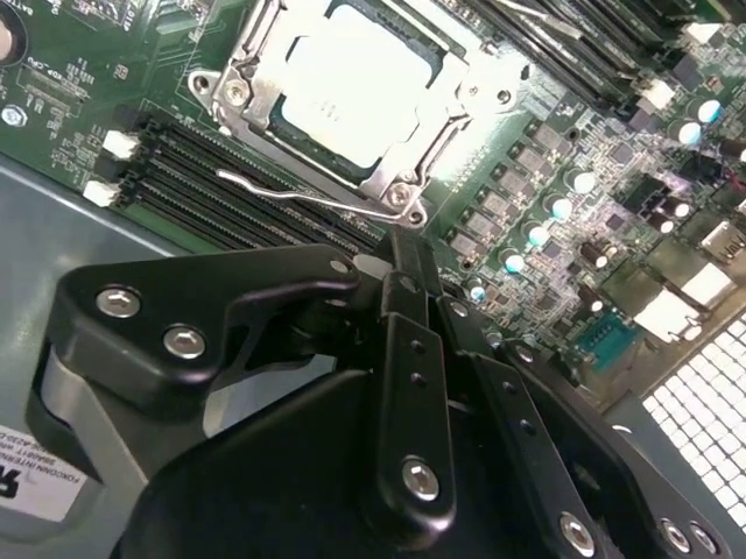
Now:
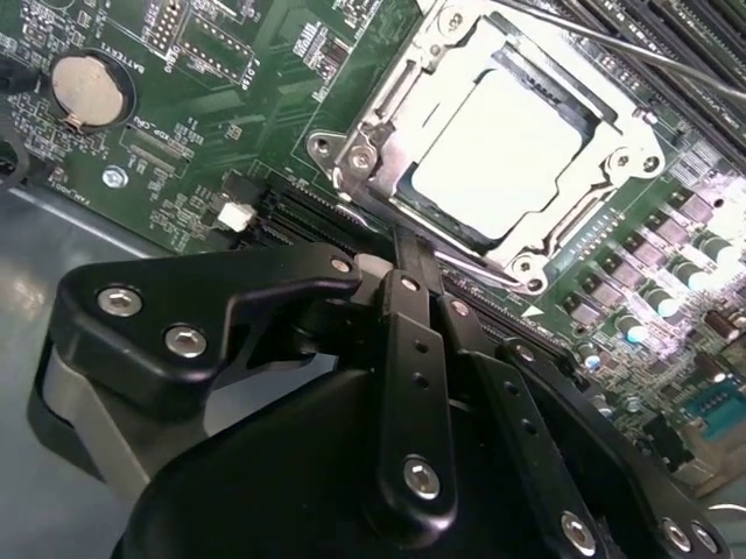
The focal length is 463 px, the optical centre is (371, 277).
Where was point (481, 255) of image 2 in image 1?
[358, 186]
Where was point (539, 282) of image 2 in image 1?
[419, 215]
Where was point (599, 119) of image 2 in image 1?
[446, 51]
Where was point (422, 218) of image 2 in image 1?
[300, 151]
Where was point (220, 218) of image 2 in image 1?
[105, 145]
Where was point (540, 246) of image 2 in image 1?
[413, 177]
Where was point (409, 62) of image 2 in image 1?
[267, 0]
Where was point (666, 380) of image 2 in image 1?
[556, 315]
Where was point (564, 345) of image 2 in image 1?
[453, 280]
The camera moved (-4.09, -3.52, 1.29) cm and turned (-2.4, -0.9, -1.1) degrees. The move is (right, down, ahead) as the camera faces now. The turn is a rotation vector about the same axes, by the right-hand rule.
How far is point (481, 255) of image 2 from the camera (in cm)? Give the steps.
In image 1: (358, 186)
Lens distortion: small
Corrected for the turn = (358, 186) rotated by (2.4, 0.9, 1.1) degrees = (367, 166)
Shift in x = 367 - 481 = -114 px
Pixels from centre = 367 - 371 = -4 px
Depth = (focal length * move right - pixels from centre * move ahead) / shift = (463 * (-4.09) - (-4) * 1.29) / (-114) = (-1893.67 - (-5.16)) / (-114) = -1888.51 / (-114) = 16.6 cm
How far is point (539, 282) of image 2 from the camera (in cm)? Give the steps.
In image 1: (419, 215)
Lens distortion: small
Corrected for the turn = (419, 215) rotated by (2.4, 0.9, 1.1) degrees = (428, 196)
Shift in x = 428 - 539 = -111 px
Pixels from centre = 428 - 371 = 57 px
Depth = (focal length * move right - pixels from centre * move ahead) / shift = (463 * (-4.09) - 57 * 1.29) / (-111) = (-1893.67 - 73.53) / (-111) = -1967.2 / (-111) = 17.7 cm
